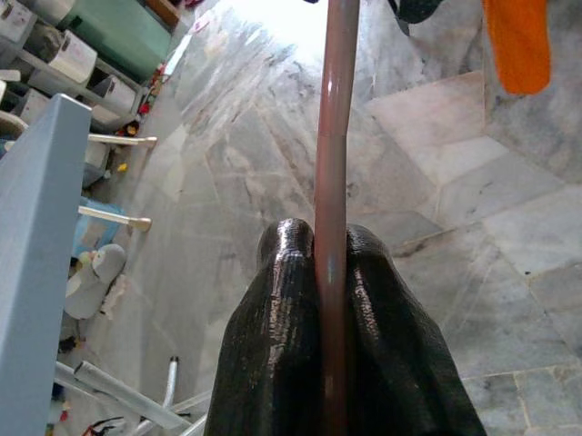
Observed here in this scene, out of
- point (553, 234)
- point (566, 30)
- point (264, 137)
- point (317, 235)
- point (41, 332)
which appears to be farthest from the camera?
point (264, 137)

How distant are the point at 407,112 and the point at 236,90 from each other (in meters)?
0.866

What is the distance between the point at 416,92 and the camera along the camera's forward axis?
1.071 meters

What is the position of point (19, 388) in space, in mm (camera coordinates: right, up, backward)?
(-216, -132, -293)

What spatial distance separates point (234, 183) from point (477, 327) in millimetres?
952

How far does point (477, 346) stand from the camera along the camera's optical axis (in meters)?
0.756

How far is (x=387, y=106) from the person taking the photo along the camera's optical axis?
1112 millimetres

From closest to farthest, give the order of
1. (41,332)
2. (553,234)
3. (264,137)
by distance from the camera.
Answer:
1. (41,332)
2. (553,234)
3. (264,137)

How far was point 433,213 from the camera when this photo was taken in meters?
0.908

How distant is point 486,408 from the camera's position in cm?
71.1

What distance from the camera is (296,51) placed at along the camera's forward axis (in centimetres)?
149.0

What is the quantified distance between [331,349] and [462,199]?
909 millimetres

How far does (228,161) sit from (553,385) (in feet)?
3.970

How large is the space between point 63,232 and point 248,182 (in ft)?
3.211

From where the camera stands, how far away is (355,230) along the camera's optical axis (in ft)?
0.261

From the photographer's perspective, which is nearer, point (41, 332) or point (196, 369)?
point (41, 332)

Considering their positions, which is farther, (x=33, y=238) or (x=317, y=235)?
(x=33, y=238)

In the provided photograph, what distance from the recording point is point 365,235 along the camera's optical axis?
0.078 meters

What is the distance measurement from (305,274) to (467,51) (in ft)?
3.831

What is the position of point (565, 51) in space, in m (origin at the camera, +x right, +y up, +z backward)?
(0.635, 0.398, -0.877)

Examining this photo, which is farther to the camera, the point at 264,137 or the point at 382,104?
the point at 264,137

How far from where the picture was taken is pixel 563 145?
31.73 inches

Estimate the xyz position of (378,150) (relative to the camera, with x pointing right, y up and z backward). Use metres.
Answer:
(0.241, 0.199, -1.070)
